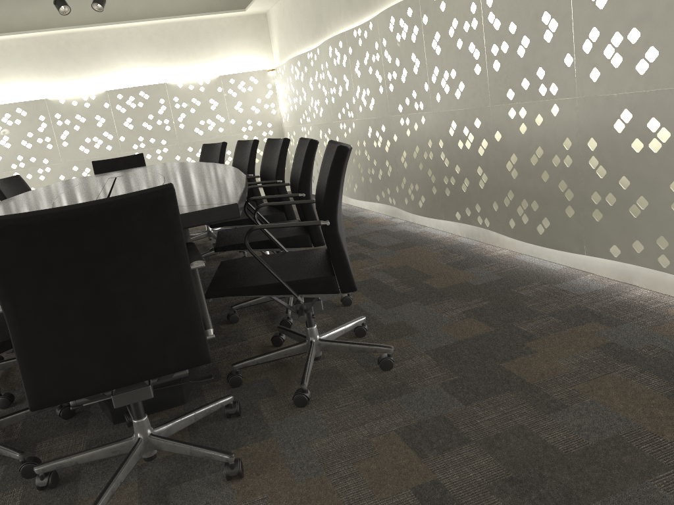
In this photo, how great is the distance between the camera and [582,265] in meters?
2.59

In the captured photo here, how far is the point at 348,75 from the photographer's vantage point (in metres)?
4.50

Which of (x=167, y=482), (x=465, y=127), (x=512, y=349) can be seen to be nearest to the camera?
(x=167, y=482)

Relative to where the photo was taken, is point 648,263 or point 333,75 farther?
point 333,75

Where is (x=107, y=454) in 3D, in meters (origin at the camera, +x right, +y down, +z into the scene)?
(-0.61, 0.54, 1.55)

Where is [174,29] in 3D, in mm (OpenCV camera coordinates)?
(-1756, -2402, 6293)

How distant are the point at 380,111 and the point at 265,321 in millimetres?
2048

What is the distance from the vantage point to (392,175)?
13.6 ft

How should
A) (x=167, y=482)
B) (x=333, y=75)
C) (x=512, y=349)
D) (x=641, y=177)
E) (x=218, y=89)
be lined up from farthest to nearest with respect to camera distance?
(x=218, y=89) → (x=333, y=75) → (x=641, y=177) → (x=512, y=349) → (x=167, y=482)

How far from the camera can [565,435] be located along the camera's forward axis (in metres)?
1.44

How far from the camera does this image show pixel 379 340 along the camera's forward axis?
7.19 ft

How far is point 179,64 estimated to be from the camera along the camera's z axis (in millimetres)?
6372

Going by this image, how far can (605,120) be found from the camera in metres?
2.18

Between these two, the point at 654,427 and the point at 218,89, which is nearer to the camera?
the point at 654,427

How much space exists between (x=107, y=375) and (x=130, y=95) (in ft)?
17.7

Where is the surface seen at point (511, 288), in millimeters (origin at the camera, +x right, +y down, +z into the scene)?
(751, 157, 2508)

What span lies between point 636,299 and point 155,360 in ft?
5.75

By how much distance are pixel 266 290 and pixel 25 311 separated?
68 centimetres

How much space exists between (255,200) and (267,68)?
3452mm

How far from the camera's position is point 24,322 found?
129 centimetres

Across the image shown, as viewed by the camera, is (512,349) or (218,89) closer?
(512,349)

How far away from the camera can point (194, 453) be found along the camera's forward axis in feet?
4.88

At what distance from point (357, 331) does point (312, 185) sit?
3.93 metres
